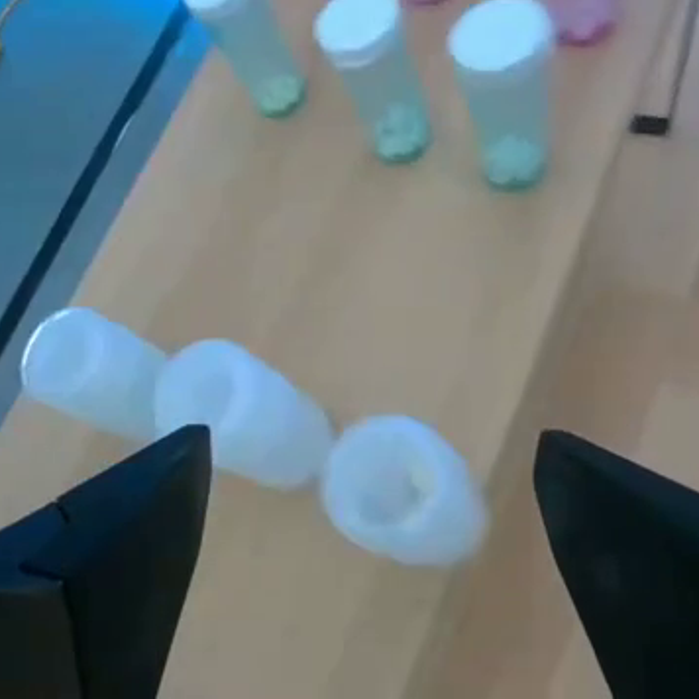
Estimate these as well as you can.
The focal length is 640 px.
If someone meant to list the white cap at (362, 44) and the white-capped medicine bottle at (501, 40) from right to left but mistakenly went left to right, which would they name first, the white-capped medicine bottle at (501, 40) or the white cap at (362, 44)?
the white cap
If someone who confuses left with right were asked to point at the object on the left here, which would they point at, the white cap at (362, 44) or the white-capped medicine bottle at (501, 40)?
the white-capped medicine bottle
